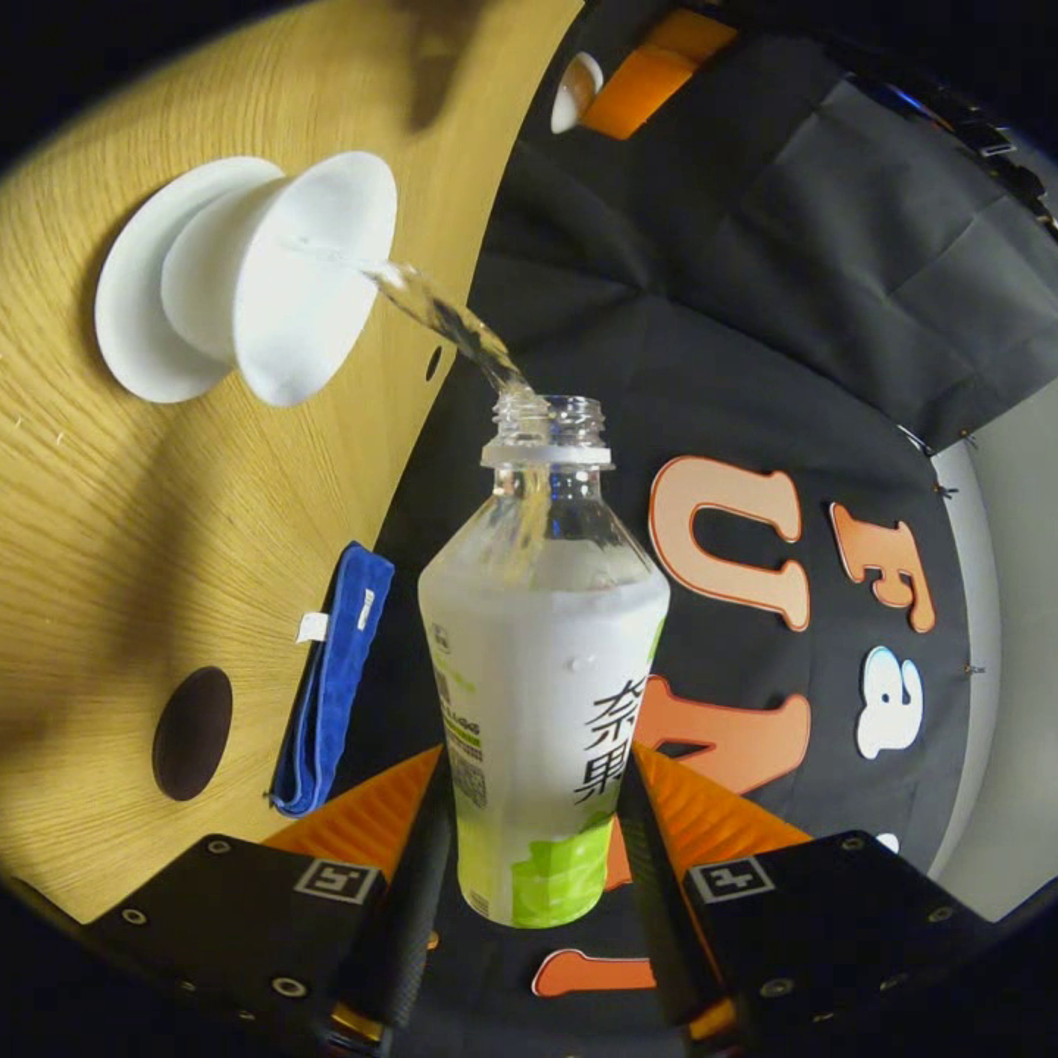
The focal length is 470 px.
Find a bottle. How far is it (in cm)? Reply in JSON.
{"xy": [544, 589], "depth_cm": 8.1}
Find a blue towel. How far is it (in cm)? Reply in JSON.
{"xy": [360, 578], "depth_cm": 44.2}
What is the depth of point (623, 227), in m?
0.637
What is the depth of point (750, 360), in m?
0.782
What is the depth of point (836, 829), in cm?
47.5
